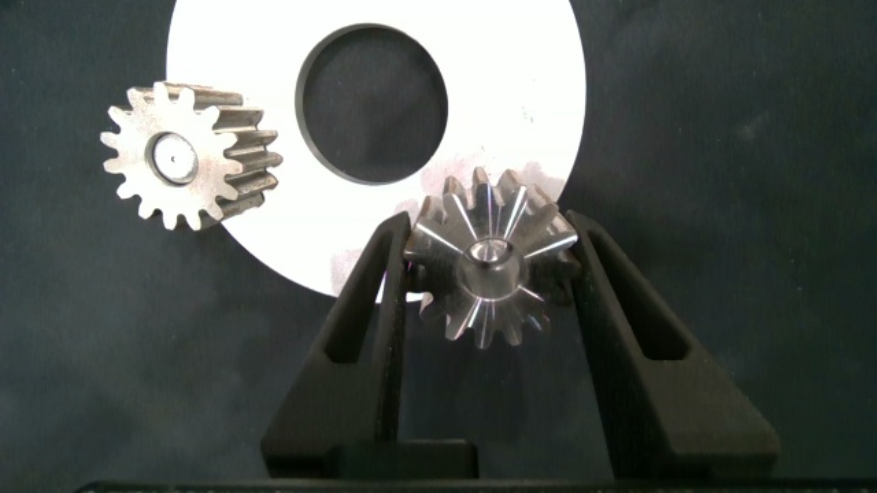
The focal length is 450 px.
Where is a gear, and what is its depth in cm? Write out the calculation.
Position in the image: (189, 143)
Opposite edges: (183, 215), (198, 86)
Apparent span = sqrt((198 - 183)**2 + (215 - 86)**2) = 130 px
Real span ~ 3.7 cm
Distance = focal length * real span / apparent span = 450 * 3.7 / 130 = 12.8 cm
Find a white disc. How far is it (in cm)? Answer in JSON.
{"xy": [244, 43], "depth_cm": 14.4}
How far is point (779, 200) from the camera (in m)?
0.15
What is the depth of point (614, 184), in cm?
15.5
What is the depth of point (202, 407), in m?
0.20
